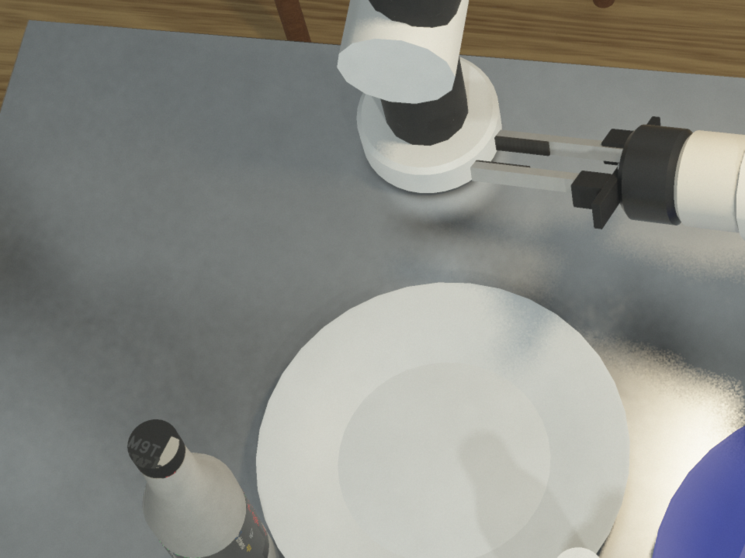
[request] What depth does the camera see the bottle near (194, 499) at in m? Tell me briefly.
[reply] About 1.11 meters.
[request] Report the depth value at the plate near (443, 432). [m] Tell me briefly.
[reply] Depth: 1.29 meters.
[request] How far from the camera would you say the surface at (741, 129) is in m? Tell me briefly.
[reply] About 1.37 meters from the camera.
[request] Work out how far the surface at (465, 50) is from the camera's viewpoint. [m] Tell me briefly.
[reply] 2.35 meters or so.
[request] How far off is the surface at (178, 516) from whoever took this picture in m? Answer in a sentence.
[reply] The camera is 1.12 meters from the surface at (178, 516).
